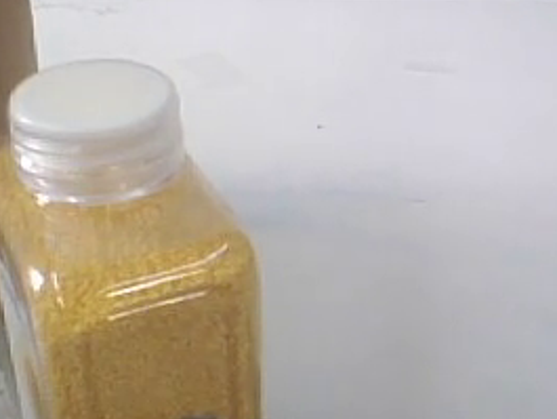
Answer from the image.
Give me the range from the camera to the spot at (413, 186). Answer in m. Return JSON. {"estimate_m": 0.500}
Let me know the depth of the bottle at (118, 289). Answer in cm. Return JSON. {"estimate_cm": 17.7}
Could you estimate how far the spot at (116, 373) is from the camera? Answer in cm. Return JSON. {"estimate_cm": 17.9}
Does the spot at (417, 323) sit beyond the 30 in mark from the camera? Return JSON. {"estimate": false}
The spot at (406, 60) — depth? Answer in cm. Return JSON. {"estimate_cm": 62.5}
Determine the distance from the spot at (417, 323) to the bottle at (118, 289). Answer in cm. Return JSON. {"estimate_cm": 24.9}
